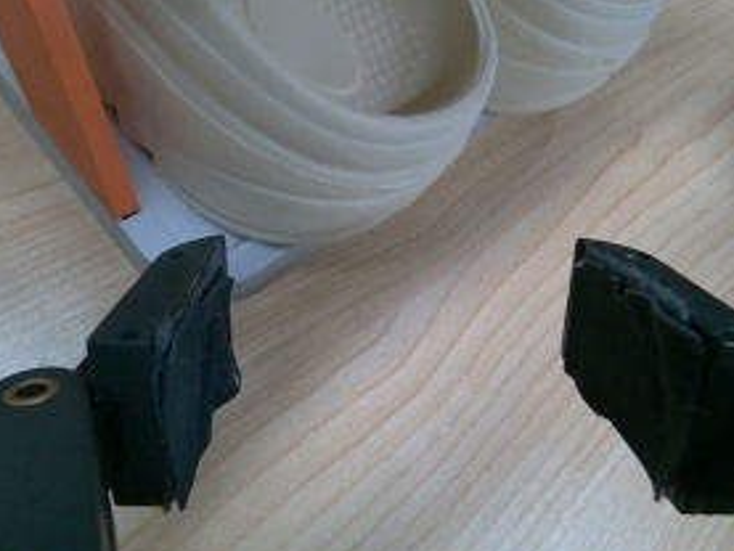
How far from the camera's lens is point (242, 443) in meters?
0.14

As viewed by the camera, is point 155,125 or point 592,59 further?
point 592,59

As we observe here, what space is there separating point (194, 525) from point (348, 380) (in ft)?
0.18

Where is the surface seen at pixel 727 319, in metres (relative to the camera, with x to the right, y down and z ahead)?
(0.045, 0.005, 0.073)

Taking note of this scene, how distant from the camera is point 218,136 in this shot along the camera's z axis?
125 millimetres

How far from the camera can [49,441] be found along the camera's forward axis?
0.193 feet

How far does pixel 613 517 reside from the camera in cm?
17.6

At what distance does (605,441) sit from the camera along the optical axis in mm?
186

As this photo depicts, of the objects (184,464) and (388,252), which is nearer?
(184,464)

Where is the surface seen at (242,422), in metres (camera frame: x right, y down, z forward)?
(-0.032, 0.038, 0.146)

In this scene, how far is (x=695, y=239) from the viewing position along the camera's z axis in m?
0.24

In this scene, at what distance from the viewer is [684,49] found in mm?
301

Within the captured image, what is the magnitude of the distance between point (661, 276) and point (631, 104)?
20.9cm

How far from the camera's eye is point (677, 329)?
74mm

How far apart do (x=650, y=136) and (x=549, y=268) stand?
0.10 meters

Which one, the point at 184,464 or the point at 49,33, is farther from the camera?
the point at 49,33

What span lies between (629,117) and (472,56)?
149mm

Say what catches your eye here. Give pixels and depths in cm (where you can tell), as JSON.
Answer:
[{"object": "orange support", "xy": [51, 72], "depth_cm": 11.9}, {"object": "beige clog", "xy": [311, 72]}]
